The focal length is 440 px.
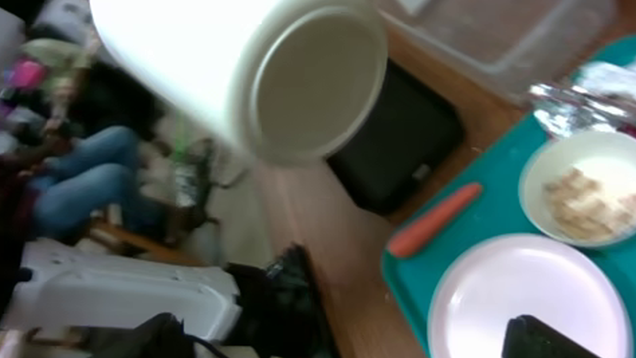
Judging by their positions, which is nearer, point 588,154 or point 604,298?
point 604,298

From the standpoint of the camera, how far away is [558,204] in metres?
0.435

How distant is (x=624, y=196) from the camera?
39.9cm

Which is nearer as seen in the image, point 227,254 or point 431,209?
point 431,209

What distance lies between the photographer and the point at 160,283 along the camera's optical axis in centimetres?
41.9

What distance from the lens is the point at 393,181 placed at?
24.31 inches

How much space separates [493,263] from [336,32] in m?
0.417

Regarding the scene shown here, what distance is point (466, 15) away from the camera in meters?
0.675

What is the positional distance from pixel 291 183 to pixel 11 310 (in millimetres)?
485

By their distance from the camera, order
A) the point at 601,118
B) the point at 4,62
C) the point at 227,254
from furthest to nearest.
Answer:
the point at 227,254
the point at 601,118
the point at 4,62

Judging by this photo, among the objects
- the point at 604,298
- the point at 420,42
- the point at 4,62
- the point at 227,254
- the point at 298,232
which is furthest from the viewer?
the point at 227,254

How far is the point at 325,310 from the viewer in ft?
1.968

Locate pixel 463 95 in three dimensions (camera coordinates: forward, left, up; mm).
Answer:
(608, -208, 119)

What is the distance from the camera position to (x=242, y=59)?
10.4cm

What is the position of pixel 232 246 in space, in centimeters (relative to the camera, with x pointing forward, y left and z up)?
(224.4, 42.7, -34.1)

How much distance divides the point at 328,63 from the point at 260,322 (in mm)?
424

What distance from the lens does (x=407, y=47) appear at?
0.741 metres

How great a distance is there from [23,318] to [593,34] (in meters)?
0.651

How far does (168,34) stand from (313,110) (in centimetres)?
4.4

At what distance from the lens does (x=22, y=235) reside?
38.1 centimetres

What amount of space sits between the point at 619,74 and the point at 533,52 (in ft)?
0.295

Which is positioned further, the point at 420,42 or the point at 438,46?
the point at 420,42

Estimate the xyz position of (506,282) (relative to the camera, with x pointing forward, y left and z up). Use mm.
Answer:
(447, -199, -109)
